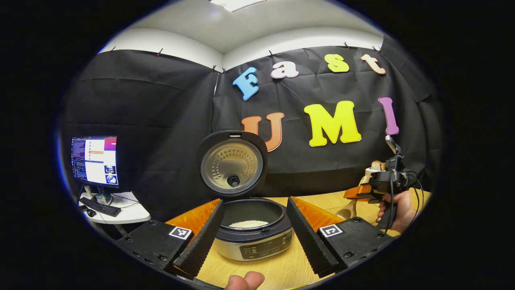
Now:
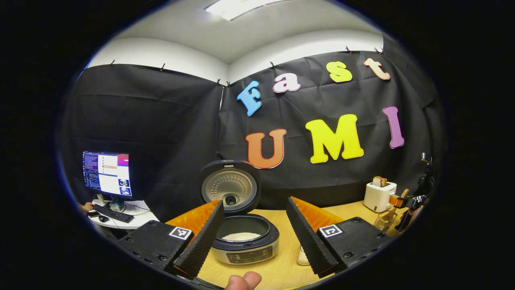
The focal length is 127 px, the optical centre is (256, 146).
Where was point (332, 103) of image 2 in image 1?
[330, 90]
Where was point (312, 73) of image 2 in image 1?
[311, 62]
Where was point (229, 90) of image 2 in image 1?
[224, 76]
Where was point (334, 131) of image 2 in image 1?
[332, 115]
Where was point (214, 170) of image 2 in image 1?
[216, 141]
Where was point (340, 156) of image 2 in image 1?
[339, 139]
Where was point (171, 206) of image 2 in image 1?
[160, 196]
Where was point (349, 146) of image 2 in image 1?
[347, 130]
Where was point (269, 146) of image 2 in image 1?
[266, 129]
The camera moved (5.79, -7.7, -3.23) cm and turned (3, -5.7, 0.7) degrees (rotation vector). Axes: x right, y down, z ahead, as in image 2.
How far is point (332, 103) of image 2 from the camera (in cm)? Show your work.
Same point in image 1: (330, 90)
Lens distortion: too large to triangulate
Estimated depth ≈ 62.8 cm
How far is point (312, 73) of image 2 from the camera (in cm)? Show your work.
Same point in image 1: (311, 62)
Lens distortion: too large to triangulate
Estimated depth ≈ 69.6 cm
